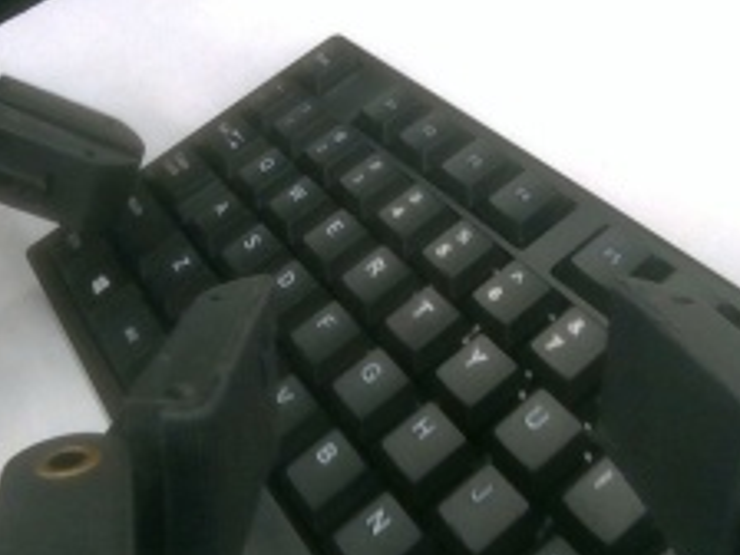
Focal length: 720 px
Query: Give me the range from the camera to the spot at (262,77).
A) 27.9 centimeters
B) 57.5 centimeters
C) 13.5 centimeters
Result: A)
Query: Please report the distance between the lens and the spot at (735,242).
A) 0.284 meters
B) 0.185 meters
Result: B)
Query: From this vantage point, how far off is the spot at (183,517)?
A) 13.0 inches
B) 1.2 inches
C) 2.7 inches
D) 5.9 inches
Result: C)
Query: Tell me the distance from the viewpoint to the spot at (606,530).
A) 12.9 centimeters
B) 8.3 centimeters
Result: A)
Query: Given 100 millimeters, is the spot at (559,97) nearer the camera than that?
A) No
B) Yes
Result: A)
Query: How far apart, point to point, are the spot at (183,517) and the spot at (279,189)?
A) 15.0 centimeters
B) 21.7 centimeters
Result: A)
